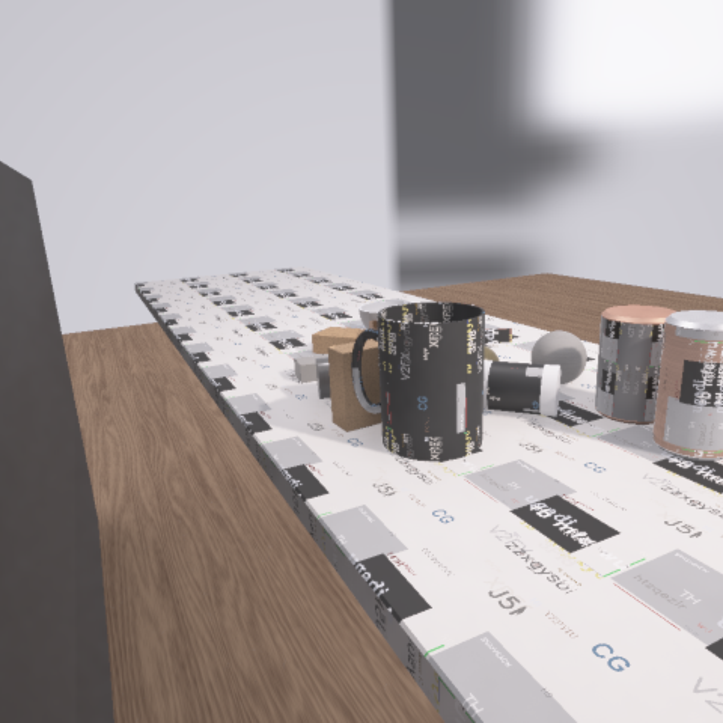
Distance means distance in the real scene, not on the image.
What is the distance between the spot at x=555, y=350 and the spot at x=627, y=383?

11.7 cm.

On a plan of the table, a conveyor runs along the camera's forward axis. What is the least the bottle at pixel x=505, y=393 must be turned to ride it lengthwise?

66°.

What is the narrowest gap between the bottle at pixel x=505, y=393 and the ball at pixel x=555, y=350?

4.9 cm.

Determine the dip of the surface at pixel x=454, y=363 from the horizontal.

90°.

